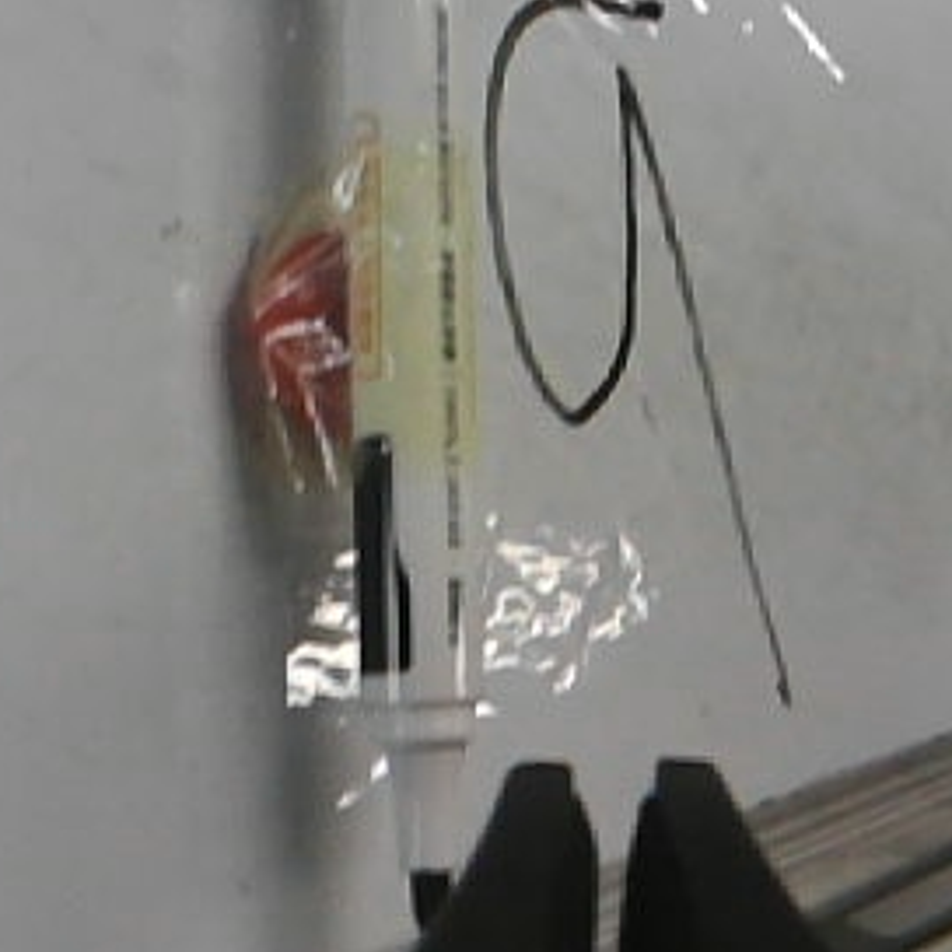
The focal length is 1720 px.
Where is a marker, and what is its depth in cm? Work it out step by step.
Pixel: (404, 187)
Opposite edges: (353, 380), (475, 379)
Apparent size = sqrt((475 - 353)**2 + (380 - 379)**2) = 122 px
Actual size ~ 1.6 cm
Depth = focal length * actual size / apparent size = 1720 * 1.6 / 122 = 22.6 cm
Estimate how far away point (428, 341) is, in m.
0.210
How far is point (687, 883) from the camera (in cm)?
9.4
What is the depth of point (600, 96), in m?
0.274
